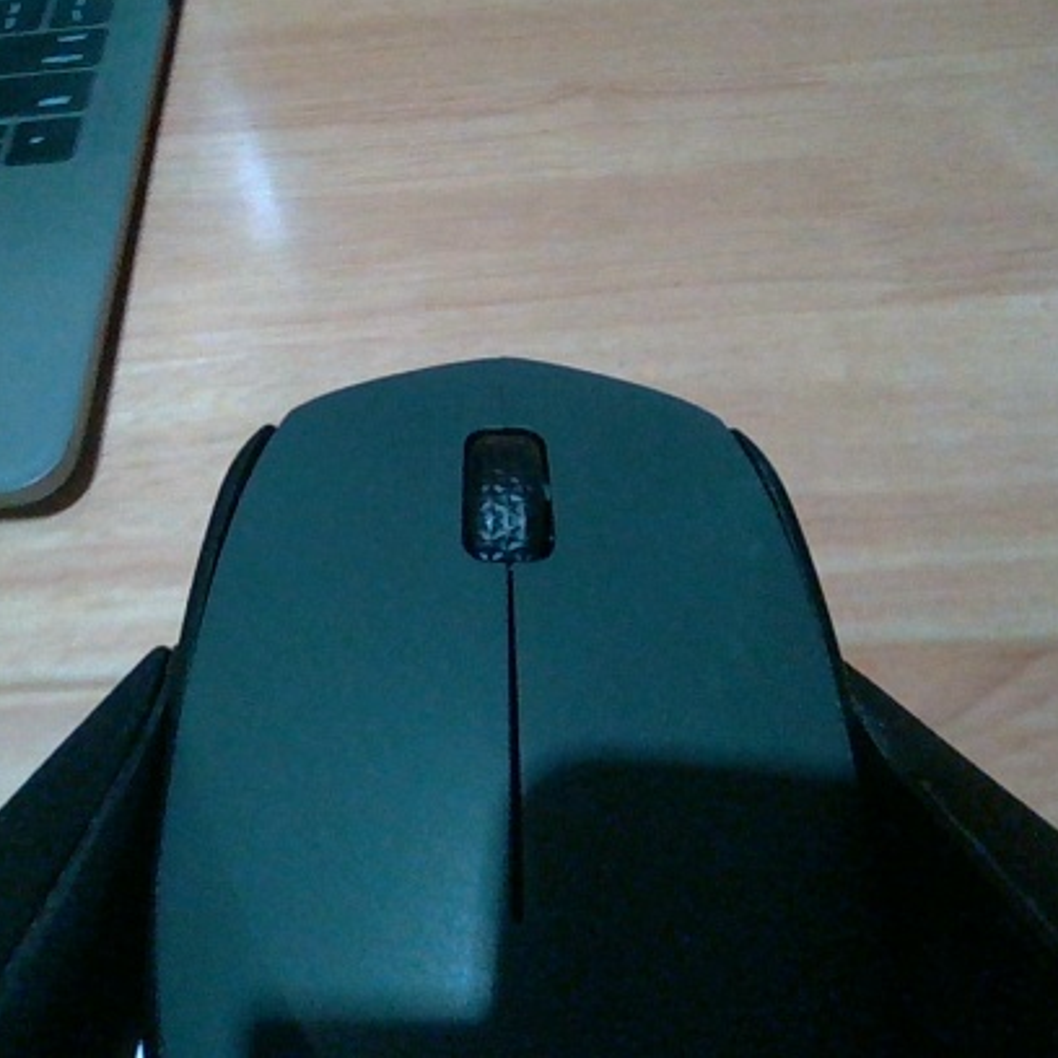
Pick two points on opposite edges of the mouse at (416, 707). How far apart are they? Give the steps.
Physical size ≈ 5.4 cm
Opposite edges: (179, 710), (841, 704)
Size in pixels = √((841 - 179)² + (710 - 704)²) = 662 px
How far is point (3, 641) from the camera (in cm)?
18.0
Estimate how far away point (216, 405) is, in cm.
20.5
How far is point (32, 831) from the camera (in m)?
0.072
